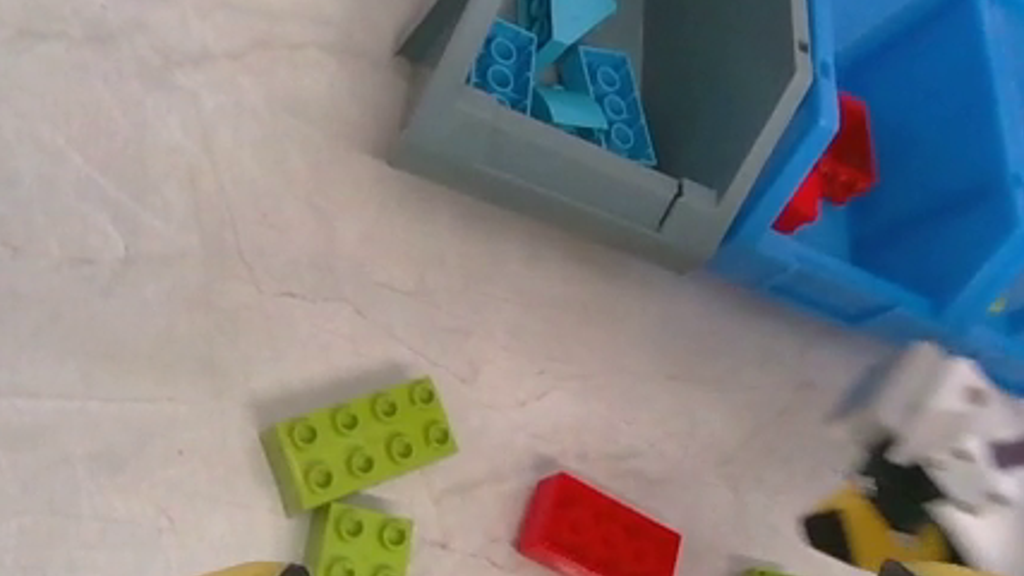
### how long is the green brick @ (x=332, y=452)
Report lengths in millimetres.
65mm.

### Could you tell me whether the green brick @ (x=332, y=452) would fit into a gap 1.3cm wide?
No.

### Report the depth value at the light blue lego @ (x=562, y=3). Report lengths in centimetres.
45.8cm.

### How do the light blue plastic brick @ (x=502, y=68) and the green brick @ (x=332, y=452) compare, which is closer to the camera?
The green brick.

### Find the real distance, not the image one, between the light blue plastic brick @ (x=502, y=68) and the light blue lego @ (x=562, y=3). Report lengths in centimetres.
5.3cm.

